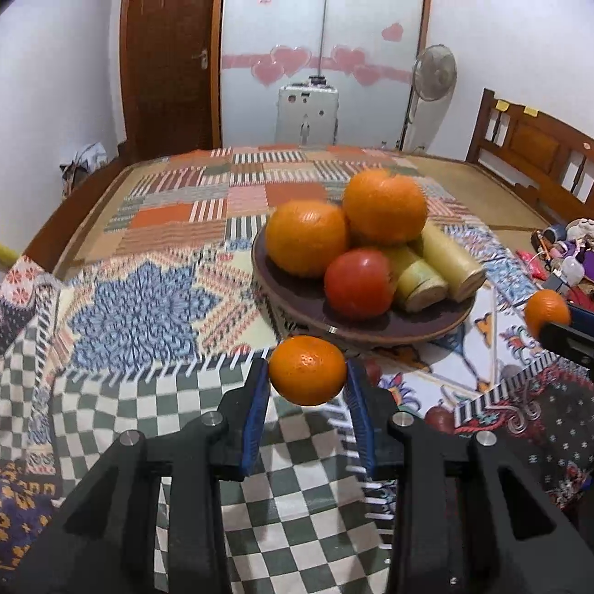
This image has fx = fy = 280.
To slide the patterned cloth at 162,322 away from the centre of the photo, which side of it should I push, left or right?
right
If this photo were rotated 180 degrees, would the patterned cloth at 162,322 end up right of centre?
yes
